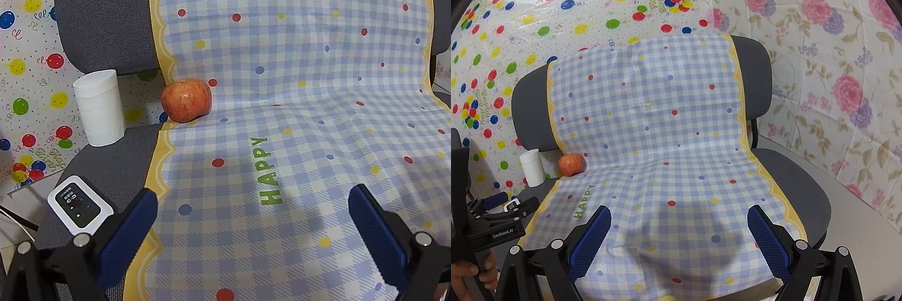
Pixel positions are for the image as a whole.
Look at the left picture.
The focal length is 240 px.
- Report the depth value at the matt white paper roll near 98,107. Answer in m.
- around 0.294 metres
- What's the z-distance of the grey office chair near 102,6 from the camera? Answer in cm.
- around 28.2 centimetres
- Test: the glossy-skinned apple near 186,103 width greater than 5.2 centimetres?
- yes
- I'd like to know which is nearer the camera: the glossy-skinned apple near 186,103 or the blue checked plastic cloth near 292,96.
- the glossy-skinned apple
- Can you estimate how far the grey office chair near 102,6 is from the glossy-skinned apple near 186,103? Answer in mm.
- around 214 millimetres
